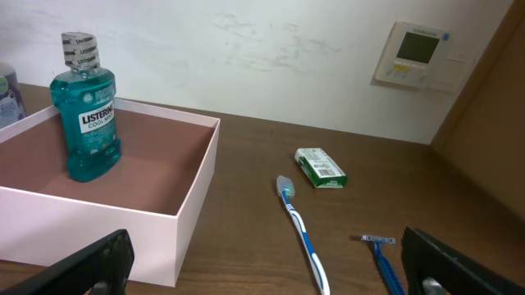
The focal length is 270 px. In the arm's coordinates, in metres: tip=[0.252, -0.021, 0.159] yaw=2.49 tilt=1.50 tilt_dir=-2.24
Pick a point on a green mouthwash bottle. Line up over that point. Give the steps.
Green mouthwash bottle: pixel (83, 86)
Where the gripper would land: below the picture
Offset right in the picture ~ -0.187 m
Offset up in the picture ~ 0.213 m
Picture right, in the arm's axes = (cos(yaw), sin(yaw)) = (cos(2.49), sin(2.49)) = (-0.795, 0.606)
Picture up, in the arm's axes = (-sin(yaw), cos(yaw)) = (-0.606, -0.795)
Move = offset right * picture right + offset up * picture up = -0.187 * (-0.795, 0.606) + 0.213 * (-0.606, -0.795) = (0.020, -0.283) m
Goal = tip + move = (0.252, -0.021) + (0.020, -0.283) = (0.272, -0.304) m
Distance to move = sqrt(0.020**2 + (-0.283)**2) = 0.284 m
Lined up to begin with (within 0.02 m)? 0.284 >= 0.02, so no
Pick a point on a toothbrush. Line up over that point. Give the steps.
Toothbrush: pixel (285, 185)
Where the gripper would land: below the picture
Offset right in the picture ~ 0.067 m
Offset up in the picture ~ 0.254 m
Picture right, in the arm's axes = (cos(yaw), sin(yaw)) = (cos(2.49), sin(2.49)) = (-0.795, 0.606)
Picture up, in the arm's axes = (-sin(yaw), cos(yaw)) = (-0.606, -0.795)
Move = offset right * picture right + offset up * picture up = 0.067 * (-0.795, 0.606) + 0.254 * (-0.606, -0.795) = (-0.207, -0.161) m
Goal = tip + move = (0.252, -0.021) + (-0.207, -0.161) = (0.045, -0.182) m
Distance to move = sqrt((-0.207)**2 + (-0.161)**2) = 0.262 m
Lined up to begin with (within 0.02 m)? 0.262 >= 0.02, so no
